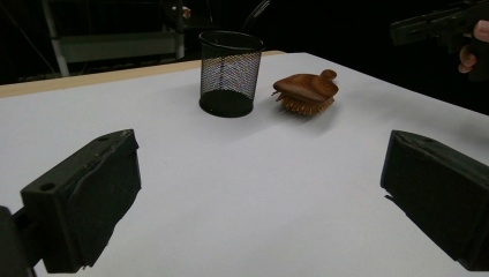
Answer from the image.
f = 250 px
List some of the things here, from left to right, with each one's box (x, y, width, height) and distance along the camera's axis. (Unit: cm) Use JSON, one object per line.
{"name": "black mesh pen holder", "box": [200, 31, 64, 87], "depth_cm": 31.3}
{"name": "wooden hair brush", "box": [272, 69, 67, 46], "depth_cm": 34.5}

